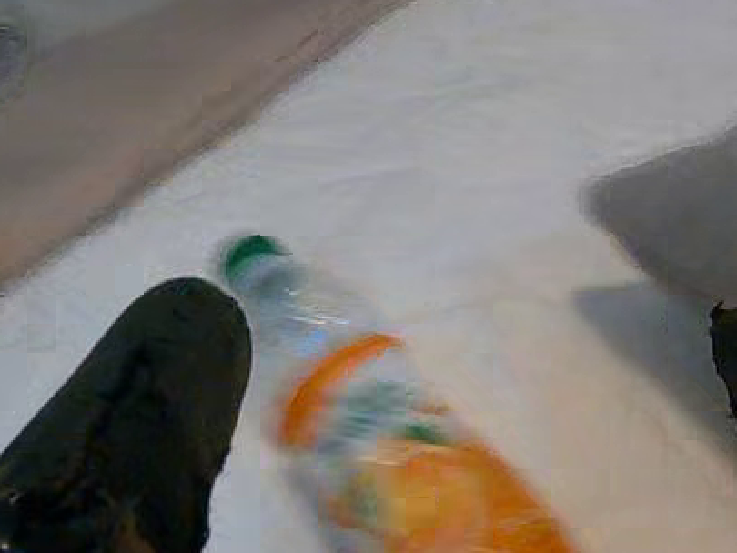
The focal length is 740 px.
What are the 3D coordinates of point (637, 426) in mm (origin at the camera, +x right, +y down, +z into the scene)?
(100, 56, 267)

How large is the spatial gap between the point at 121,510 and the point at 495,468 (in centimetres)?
19.7

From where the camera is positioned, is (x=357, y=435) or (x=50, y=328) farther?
(x=50, y=328)

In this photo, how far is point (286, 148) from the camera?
1.541 feet

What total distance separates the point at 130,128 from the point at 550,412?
1.135ft

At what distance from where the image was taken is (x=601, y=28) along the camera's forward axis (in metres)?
0.544

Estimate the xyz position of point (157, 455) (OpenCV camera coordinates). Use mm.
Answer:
(-20, 17, 72)

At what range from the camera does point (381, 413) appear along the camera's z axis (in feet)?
0.865

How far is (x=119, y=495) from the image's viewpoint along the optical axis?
0.065 meters

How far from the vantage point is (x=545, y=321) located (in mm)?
312

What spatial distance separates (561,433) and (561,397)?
1.7 centimetres

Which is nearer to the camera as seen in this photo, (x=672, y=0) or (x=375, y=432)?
(x=375, y=432)

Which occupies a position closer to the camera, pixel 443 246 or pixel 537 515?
pixel 537 515

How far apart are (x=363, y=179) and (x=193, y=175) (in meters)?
0.107

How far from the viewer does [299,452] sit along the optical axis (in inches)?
10.40

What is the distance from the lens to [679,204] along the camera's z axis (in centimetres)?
24.4

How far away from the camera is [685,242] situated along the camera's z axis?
24.1cm
